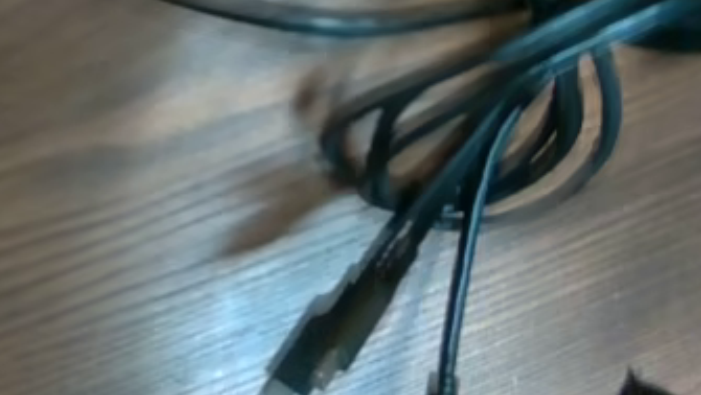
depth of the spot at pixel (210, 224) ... 17.8cm
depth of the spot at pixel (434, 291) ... 20.8cm
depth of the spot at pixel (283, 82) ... 16.9cm
